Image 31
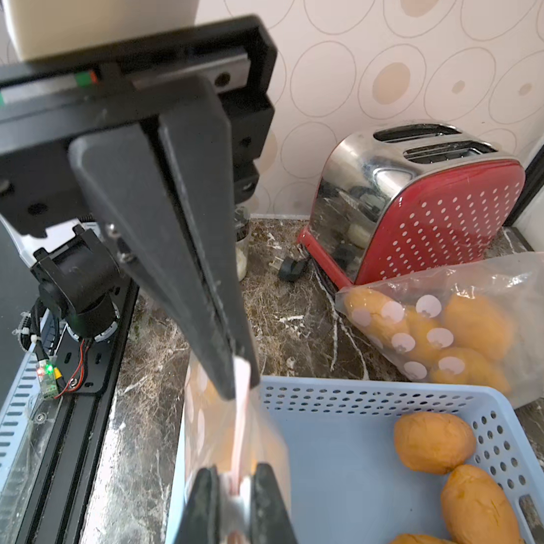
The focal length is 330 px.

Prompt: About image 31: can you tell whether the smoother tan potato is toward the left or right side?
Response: right

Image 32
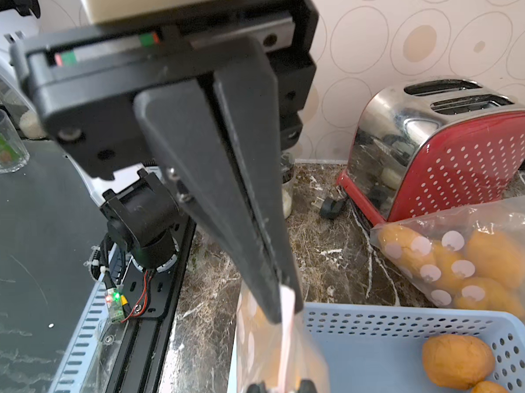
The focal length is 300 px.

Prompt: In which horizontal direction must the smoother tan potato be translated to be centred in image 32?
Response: left

